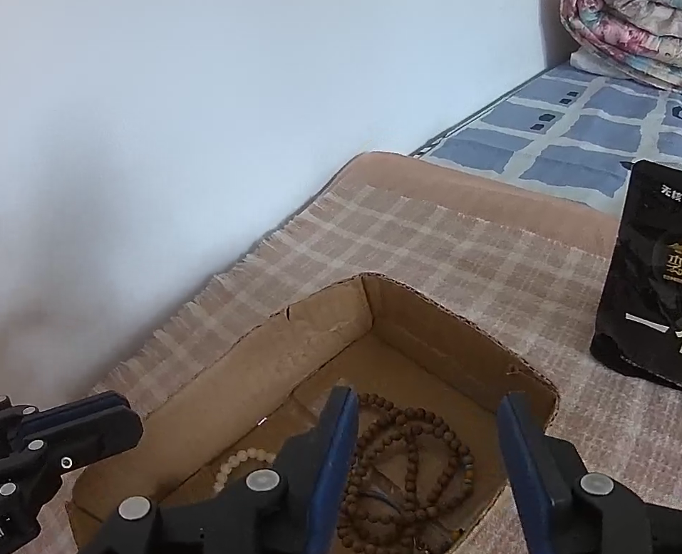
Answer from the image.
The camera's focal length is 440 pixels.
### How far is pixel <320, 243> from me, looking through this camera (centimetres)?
45.0 centimetres

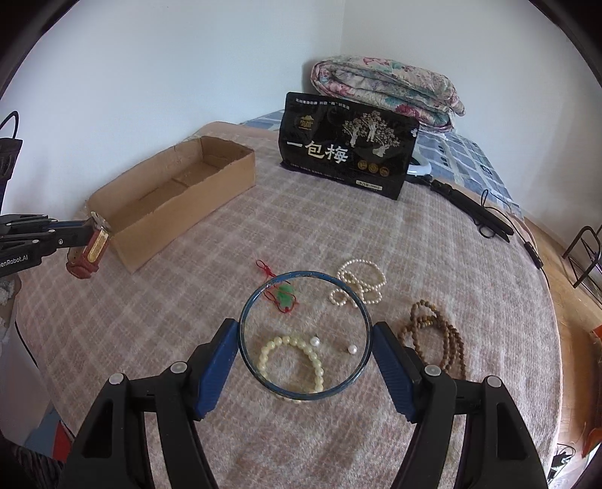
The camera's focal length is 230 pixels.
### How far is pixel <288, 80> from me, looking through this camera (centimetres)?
81.8 centimetres

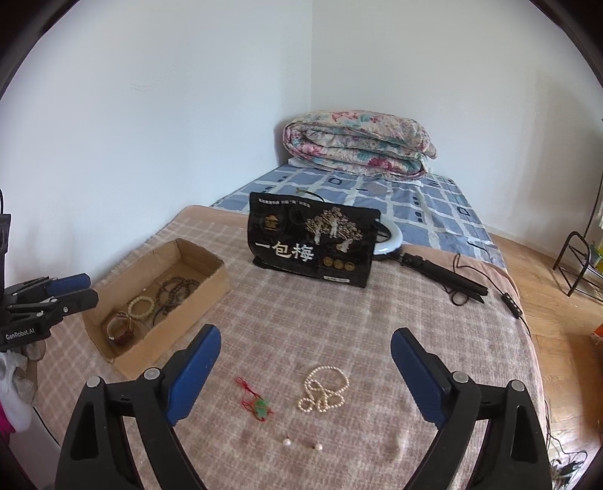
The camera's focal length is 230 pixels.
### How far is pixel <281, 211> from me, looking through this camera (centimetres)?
40.5 centimetres

